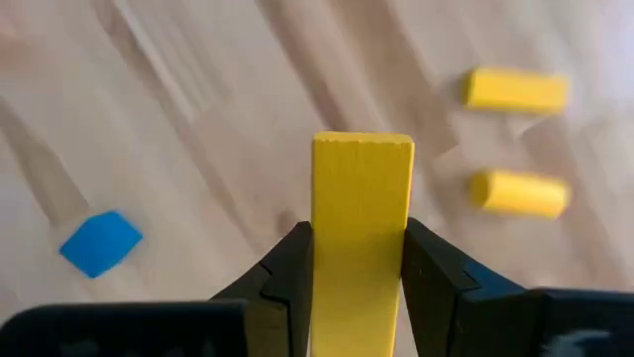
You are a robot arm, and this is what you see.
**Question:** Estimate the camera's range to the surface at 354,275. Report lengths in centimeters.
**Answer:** 9.9 cm

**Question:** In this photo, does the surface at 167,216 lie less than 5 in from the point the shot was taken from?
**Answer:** Nope

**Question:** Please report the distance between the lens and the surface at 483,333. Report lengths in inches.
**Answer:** 2.1 in

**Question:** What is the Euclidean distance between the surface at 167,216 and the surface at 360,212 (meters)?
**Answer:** 0.197 m

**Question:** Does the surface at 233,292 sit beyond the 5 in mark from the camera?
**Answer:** Nope

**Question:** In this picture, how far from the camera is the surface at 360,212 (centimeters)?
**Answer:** 9.4 cm

